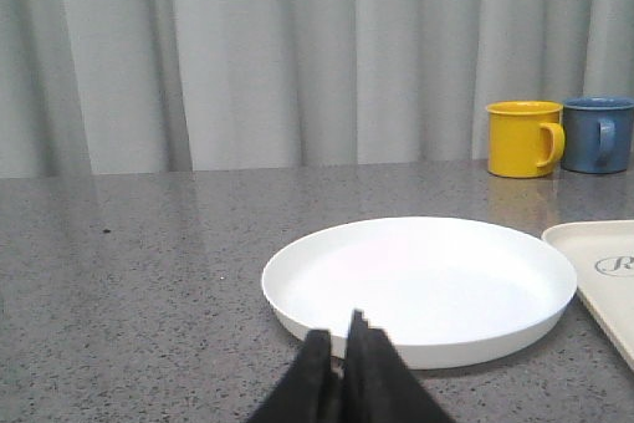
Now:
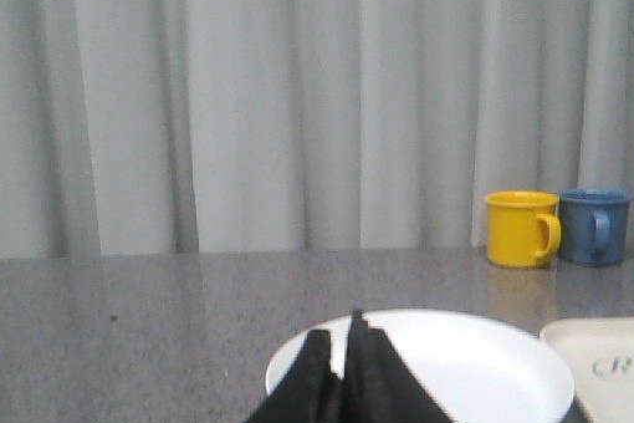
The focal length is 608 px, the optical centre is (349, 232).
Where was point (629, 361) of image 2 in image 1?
[633, 260]
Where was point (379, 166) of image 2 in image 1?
[376, 76]
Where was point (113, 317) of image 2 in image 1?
[106, 230]
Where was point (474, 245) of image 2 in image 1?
[474, 158]
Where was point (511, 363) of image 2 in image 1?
[512, 263]
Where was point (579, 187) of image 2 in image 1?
[584, 95]
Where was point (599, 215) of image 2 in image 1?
[604, 123]
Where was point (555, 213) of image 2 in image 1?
[558, 121]
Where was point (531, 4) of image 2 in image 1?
out of view
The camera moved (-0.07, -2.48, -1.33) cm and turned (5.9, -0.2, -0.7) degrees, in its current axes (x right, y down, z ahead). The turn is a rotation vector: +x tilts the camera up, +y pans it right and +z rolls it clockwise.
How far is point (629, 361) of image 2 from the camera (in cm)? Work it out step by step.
In image 1: (633, 260)
Lens distortion: small
Without the rotation = (633, 260) rotated by (-5.9, 0.2, 0.7) degrees = (638, 327)
Parallax in y = 327 - 361 = -34 px
Pixels from centre = 327 - 232 = 95 px
Depth = (focal length * move down - pixels from centre * move ahead) / parallax = (608 * (-2.48) - 95 * (-1.33)) / (-34) = (-1507.84 - (-126.35)) / (-34) = -1381.49 / (-34) = 40.6 cm
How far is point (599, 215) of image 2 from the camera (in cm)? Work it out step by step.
In image 1: (604, 123)
Lens distortion: small
Without the rotation = (604, 123) rotated by (-5.9, 0.2, 0.7) degrees = (604, 190)
Parallax in y = 190 - 215 = -25 px
Pixels from centre = 190 - 232 = -42 px
Depth = (focal length * move down - pixels from centre * move ahead) / parallax = (608 * (-2.48) - (-42) * (-1.33)) / (-25) = (-1507.84 - 55.86) / (-25) = -1563.7 / (-25) = 62.5 cm
